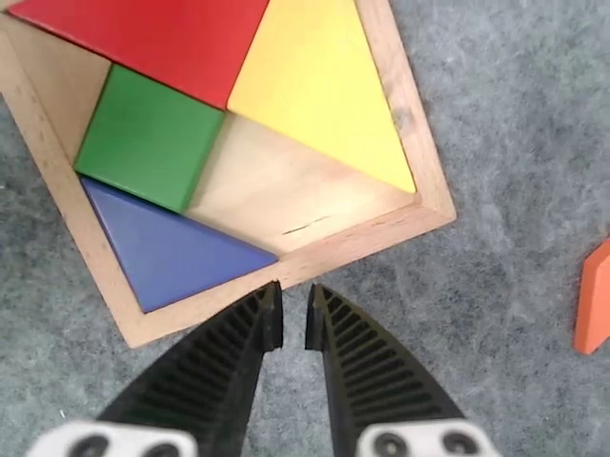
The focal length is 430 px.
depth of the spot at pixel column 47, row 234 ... 14.7 cm
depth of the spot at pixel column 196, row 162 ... 13.7 cm
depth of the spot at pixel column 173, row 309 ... 14.6 cm
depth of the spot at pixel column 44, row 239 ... 14.7 cm
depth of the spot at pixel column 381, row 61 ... 13.9 cm
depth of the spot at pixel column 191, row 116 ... 13.5 cm
